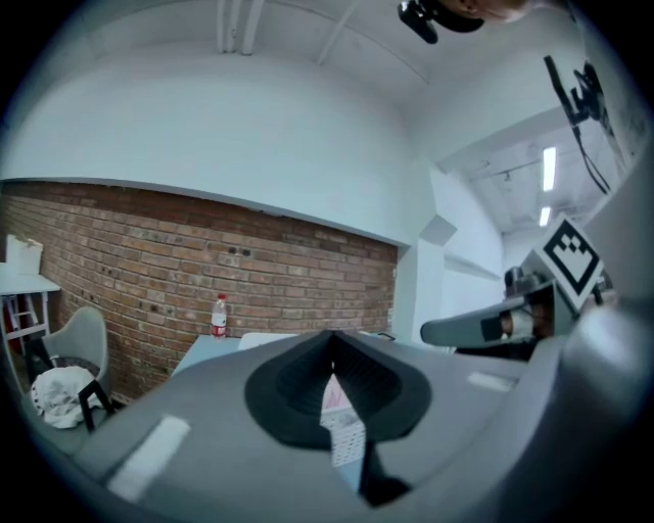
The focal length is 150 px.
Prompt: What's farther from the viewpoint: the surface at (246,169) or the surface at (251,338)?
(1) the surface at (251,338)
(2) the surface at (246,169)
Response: (2) the surface at (246,169)

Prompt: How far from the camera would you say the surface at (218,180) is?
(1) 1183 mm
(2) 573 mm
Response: (2) 573 mm

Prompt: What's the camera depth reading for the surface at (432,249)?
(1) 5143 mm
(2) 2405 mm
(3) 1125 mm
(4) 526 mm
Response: (3) 1125 mm

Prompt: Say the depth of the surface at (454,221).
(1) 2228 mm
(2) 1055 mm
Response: (2) 1055 mm

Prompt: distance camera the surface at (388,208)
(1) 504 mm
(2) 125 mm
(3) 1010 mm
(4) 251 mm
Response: (3) 1010 mm

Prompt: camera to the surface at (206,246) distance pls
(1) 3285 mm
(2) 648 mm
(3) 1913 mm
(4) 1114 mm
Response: (2) 648 mm

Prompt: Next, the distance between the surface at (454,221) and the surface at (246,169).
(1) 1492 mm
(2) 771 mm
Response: (1) 1492 mm

